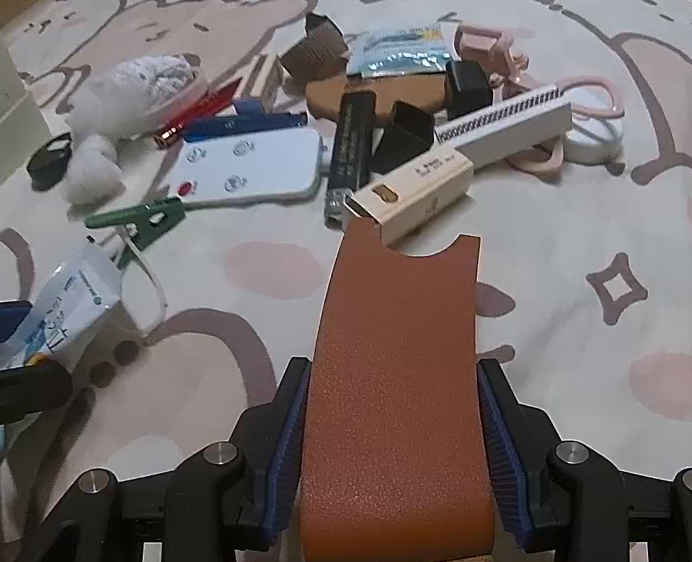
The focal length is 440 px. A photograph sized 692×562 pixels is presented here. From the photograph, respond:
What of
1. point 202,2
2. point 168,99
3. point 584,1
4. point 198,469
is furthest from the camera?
point 202,2

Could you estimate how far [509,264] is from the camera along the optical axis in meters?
0.167

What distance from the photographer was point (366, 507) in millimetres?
90

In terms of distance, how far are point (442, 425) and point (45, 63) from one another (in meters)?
0.606

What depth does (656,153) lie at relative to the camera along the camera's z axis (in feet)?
0.639

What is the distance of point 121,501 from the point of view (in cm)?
7.2

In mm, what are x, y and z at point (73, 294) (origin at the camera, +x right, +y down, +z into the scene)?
(-112, 7, 154)

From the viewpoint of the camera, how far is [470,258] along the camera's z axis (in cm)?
13.6

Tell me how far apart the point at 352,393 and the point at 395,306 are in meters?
0.030

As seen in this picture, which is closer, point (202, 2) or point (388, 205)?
point (388, 205)

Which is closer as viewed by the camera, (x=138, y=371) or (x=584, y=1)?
(x=138, y=371)

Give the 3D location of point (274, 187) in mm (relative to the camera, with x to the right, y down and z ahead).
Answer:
(-35, -44, 206)

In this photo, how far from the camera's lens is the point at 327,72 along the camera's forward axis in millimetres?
262

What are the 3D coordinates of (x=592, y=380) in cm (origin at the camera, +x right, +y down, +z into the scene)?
(8.4, 3.6, 13.2)

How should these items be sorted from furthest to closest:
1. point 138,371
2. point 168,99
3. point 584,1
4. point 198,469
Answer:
point 584,1
point 168,99
point 138,371
point 198,469

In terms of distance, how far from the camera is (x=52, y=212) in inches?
9.45

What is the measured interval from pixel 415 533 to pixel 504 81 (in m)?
0.229

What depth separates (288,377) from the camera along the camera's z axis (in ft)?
0.369

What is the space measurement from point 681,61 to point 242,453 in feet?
1.324

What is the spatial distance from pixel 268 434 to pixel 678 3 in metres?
0.580

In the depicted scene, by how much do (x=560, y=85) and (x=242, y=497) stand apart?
233mm

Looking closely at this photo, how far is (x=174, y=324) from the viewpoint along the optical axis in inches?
6.87

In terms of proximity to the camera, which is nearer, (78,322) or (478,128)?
(78,322)
